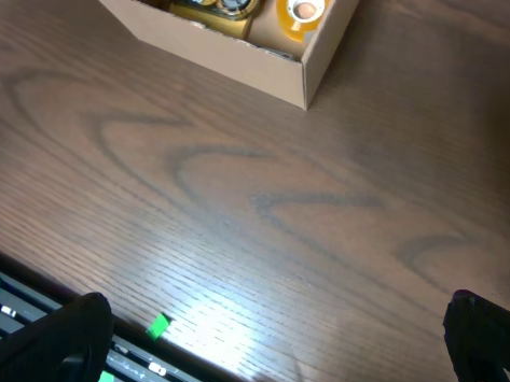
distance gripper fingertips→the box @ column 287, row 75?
Something like 21.2 cm.
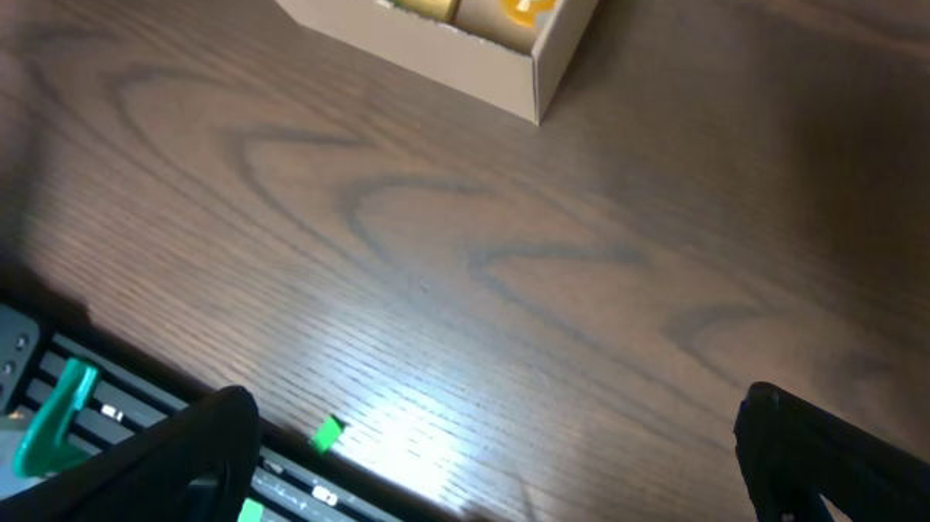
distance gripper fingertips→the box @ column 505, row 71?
Something like 21.2 cm.
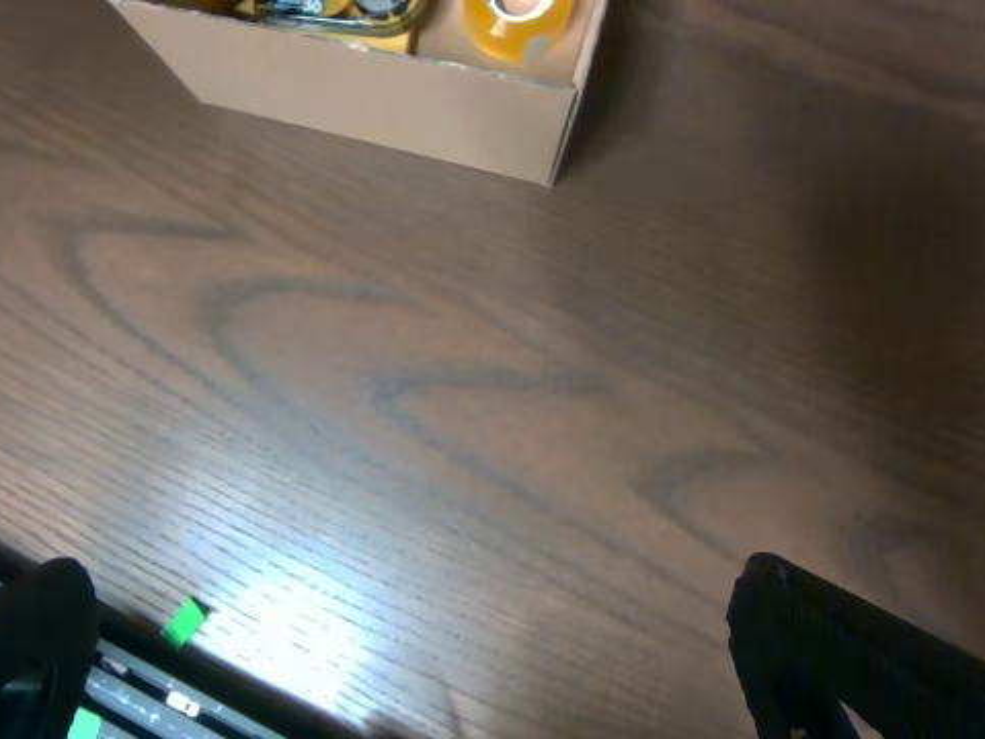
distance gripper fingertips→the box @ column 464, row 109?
Something like 22.8 cm.
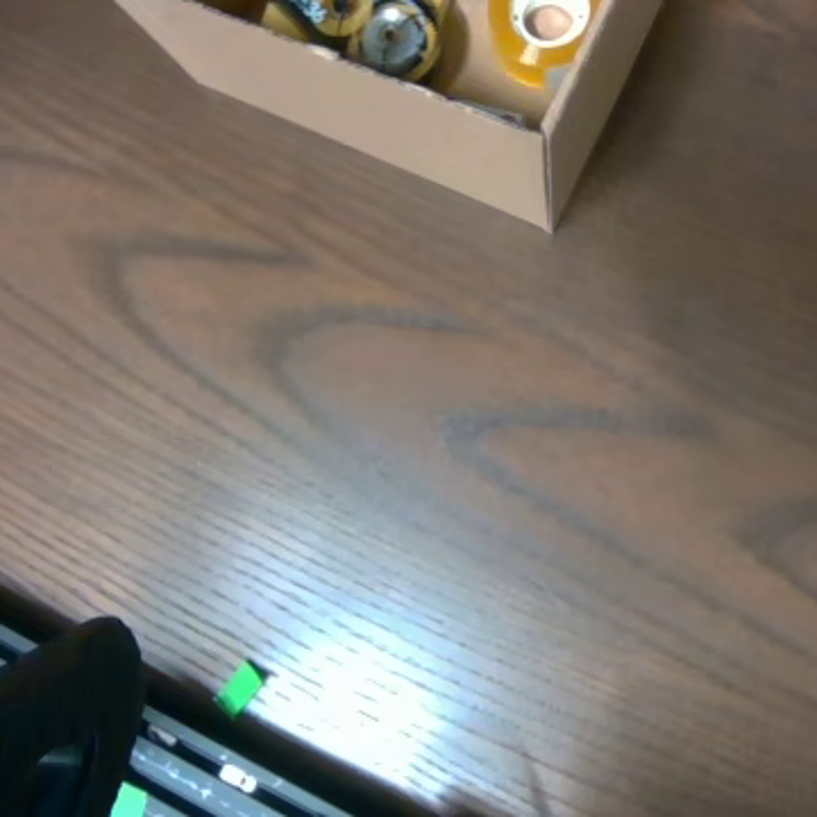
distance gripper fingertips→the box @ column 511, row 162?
Something like 21.4 cm.
